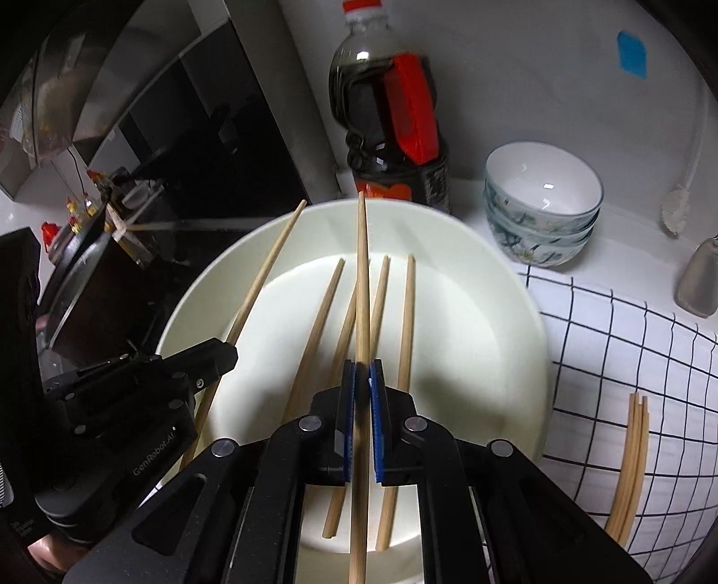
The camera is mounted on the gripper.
Which has the larger distance to the camera, the spot at (501,316) or the spot at (314,386)? spot at (314,386)
Give me the depth of the spot at (593,309). Answer in centimeters. Just the number. 18.4
How much is the distance from the spot at (572,199) to the spot at (314,386)? Answer in centimeters. Just the number. 27.6
Depth estimate for the spot at (572,380), please. Answer in centimeters. Just the number. 17.3
Judging from the image, how far is the spot at (572,380) from the spot at (593,309)? Answer in centimeters. Just the number. 6.8
